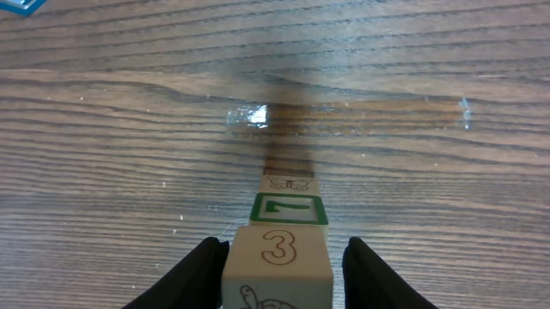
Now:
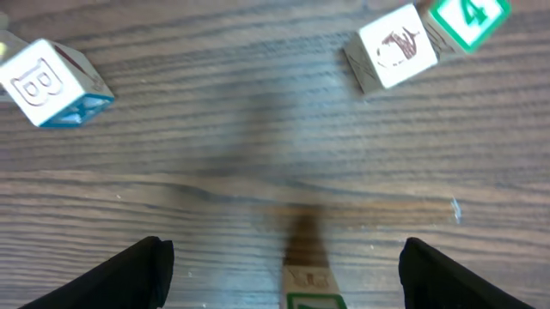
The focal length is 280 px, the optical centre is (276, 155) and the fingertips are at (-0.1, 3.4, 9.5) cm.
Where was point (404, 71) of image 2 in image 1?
out of view
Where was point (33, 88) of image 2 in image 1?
out of view
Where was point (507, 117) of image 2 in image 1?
out of view
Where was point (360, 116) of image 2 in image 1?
out of view
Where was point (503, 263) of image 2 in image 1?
[517, 174]
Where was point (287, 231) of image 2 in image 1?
[266, 136]
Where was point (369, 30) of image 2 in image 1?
out of view
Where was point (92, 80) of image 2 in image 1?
out of view
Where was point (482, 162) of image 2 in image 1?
[502, 51]
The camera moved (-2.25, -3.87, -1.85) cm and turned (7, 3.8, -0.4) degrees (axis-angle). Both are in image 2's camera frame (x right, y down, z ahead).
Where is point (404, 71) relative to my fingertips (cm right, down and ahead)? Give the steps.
Match in image 1: out of view, so can't triangulate
Estimated depth: about 13.3 cm
Right of the camera = (x - centre x) * depth / focal length = (404 - 276) * 13.3 / 280 = 6.1 cm
Down from the camera = (y - centre y) * depth / focal length = (71 - 155) * 13.3 / 280 = -4.0 cm
From the fingertips = (right, down, depth) - fingertips = (6.1, -4.0, 13.3) - (-0.1, 3.4, 9.5) = (6.2, -7.4, 3.8) cm
If I closed now, would that point be between the fingertips? no
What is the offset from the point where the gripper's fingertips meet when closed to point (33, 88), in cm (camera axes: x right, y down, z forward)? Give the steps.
Match in image 1: out of view, so can't triangulate
Estimated depth: about 12.8 cm
Right of the camera: about -11.3 cm
Down from the camera: about -3.1 cm
From the fingertips = (right, down, depth) - fingertips = (-11.3, -3.1, 12.8) - (-0.1, 3.4, 9.5) = (-11.2, -6.5, 3.3) cm
If I closed now, would that point be between the fingertips? no
